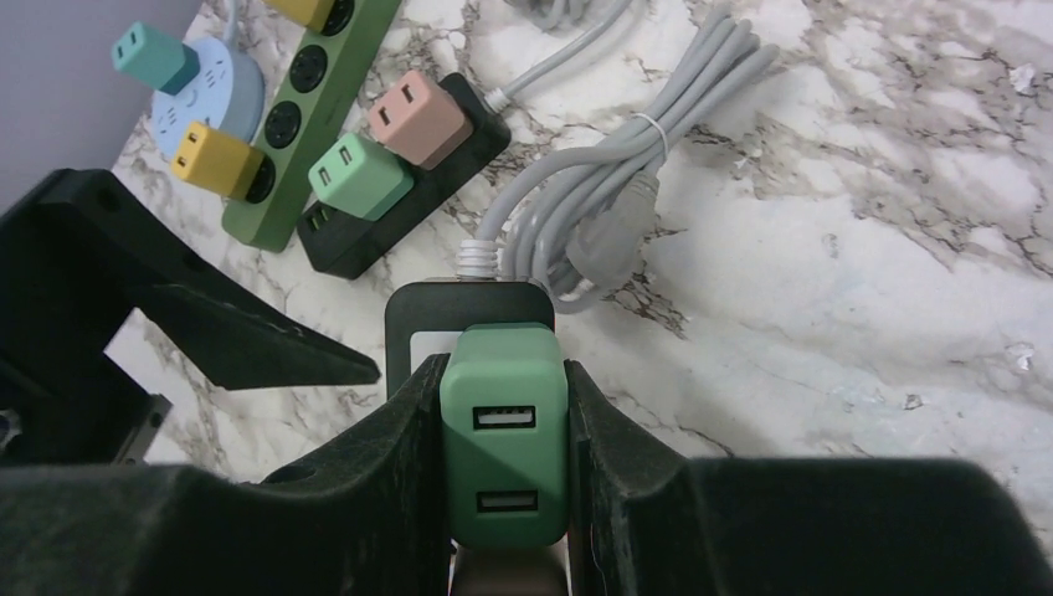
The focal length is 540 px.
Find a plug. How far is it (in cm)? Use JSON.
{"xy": [419, 123], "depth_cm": 29.0}
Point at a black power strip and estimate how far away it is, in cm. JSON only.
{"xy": [345, 241], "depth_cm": 35.3}
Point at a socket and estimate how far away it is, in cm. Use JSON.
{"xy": [257, 222], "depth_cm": 39.6}
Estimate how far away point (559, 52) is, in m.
0.329
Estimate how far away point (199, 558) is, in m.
0.034
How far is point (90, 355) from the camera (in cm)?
17.6
